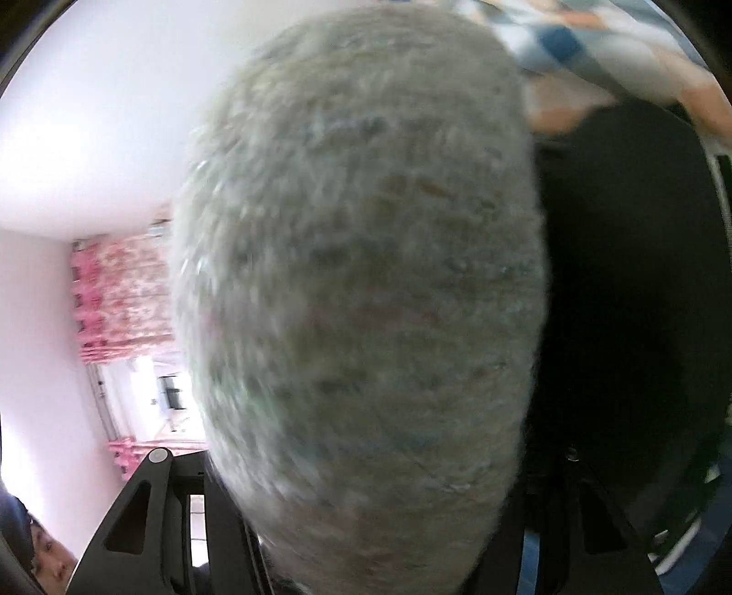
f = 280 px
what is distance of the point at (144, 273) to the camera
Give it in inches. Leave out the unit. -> 66.2
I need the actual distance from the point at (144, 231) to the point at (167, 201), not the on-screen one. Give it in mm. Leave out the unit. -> 578
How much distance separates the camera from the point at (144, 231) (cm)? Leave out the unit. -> 167.1
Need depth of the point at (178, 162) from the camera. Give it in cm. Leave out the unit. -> 100.4
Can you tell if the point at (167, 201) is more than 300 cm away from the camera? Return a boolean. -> False
